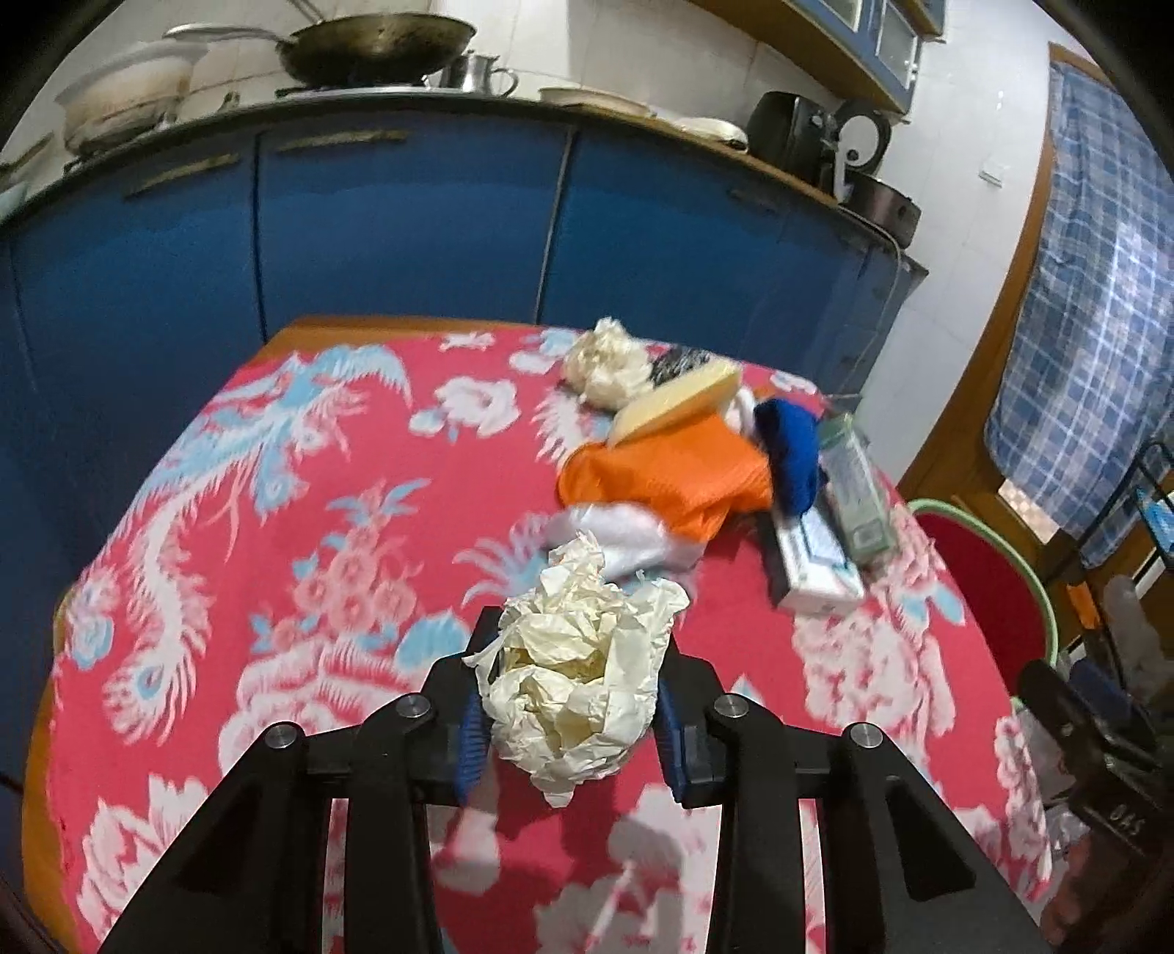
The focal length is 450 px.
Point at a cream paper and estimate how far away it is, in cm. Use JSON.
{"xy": [605, 365], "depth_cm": 30.1}
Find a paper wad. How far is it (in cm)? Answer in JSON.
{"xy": [580, 647], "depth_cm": 9.2}
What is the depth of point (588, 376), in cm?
30.6
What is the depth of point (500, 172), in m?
0.443
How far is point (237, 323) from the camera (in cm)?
39.7
